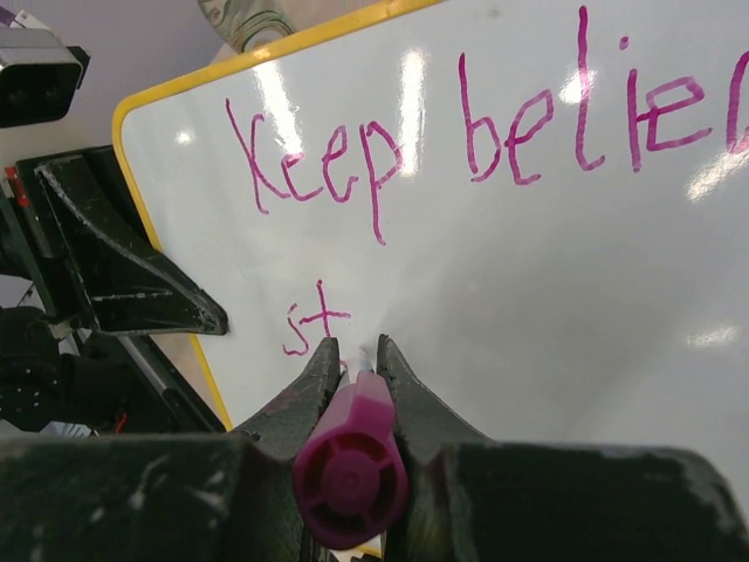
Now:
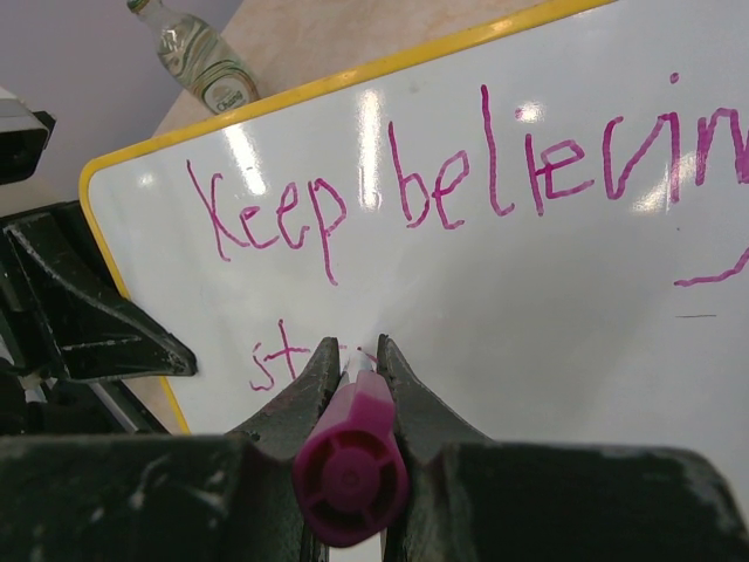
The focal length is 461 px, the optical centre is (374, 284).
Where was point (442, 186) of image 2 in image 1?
[518, 133]
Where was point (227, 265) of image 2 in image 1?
[265, 218]
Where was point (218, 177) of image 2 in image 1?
[259, 118]
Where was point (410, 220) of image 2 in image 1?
[475, 173]
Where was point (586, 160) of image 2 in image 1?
[706, 103]
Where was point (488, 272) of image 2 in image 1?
[563, 237]
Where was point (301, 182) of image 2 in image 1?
[352, 125]
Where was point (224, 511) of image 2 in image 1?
on the gripper
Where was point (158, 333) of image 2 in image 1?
[189, 288]
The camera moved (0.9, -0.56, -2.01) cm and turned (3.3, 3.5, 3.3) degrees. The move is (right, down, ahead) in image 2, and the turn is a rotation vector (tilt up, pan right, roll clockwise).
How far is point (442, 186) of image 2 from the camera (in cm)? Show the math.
Match in image 1: (518, 133)
Lens distortion: small
With the camera's turn undone = (518, 133) rotated by (-3.3, -3.5, -3.3) degrees = (478, 157)
Disparity in x = 478 - 442 = 36 px
Pixels from centre = 478 - 374 = 104 px
Depth = (focal length * move right - pixels from centre * move ahead) / disparity = (461 * 0.9 - 104 * (-2.01)) / 36 = (414.9 - (-209.04)) / 36 = 623.94 / 36 = 17.3 cm
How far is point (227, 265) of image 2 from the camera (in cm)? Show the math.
Match in image 1: (265, 218)
Lens distortion: small
With the camera's turn undone = (265, 218) rotated by (-3.3, -3.5, -3.3) degrees = (233, 251)
Disparity in y = 251 - 265 = -14 px
Pixels from centre = 251 - 284 = -33 px
Depth = (focal length * move down - pixels from centre * move ahead) / disparity = (461 * (-0.56) - (-33) * (-2.01)) / (-14) = (-258.16 - 66.33) / (-14) = -324.49 / (-14) = 23.2 cm
